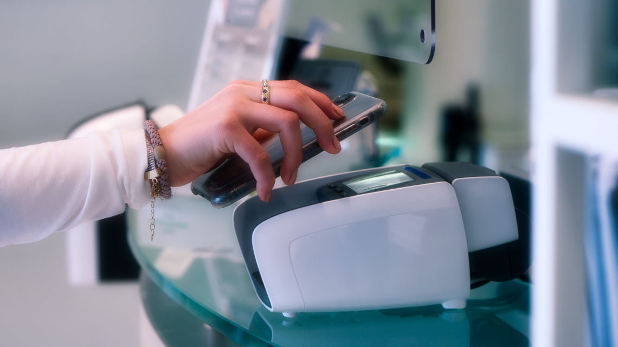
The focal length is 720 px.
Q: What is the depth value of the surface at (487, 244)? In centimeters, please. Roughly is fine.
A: The surface at (487, 244) appears at a camera distance of 52 cm.
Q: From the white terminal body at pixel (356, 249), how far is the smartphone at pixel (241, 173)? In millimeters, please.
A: Taking depth into account, the white terminal body at pixel (356, 249) and the smartphone at pixel (241, 173) are 96 mm apart.
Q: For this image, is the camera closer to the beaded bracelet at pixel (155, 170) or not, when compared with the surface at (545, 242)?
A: No.
